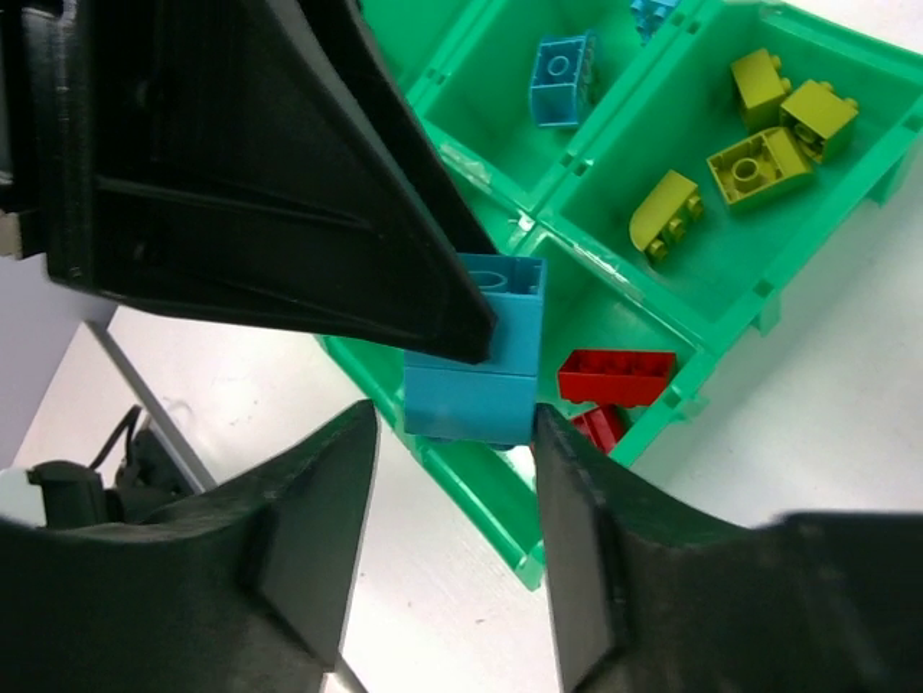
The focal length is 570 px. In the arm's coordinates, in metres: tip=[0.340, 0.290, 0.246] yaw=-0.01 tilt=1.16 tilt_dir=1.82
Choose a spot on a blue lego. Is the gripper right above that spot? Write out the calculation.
Blue lego: pixel (563, 72)
Going straight down, the gripper lands at: (452, 414)
Error right in the image ≈ -0.031 m (measured in the arm's xy plane; from this camera angle, the point appears right of the landing spot)
Error up in the image ≈ 0.229 m
Image right, in the arm's axes = (cos(yaw), sin(yaw)) = (cos(-0.01), sin(-0.01)) = (1.000, -0.010)
Image up, in the arm's axes = (-sin(yaw), cos(yaw)) = (0.010, 1.000)
Move = error right · image right + error up · image up = -0.031 · (1.000, -0.010) + 0.229 · (0.010, 1.000) = (-0.029, 0.229) m
New position = tip + move = (0.340, 0.290) + (-0.029, 0.229) = (0.311, 0.519) m
Distance to move = √((-0.029)² + 0.229²) = 0.231 m
Lined up (within 0.02 m)? 0.231 ≥ 0.02, so no
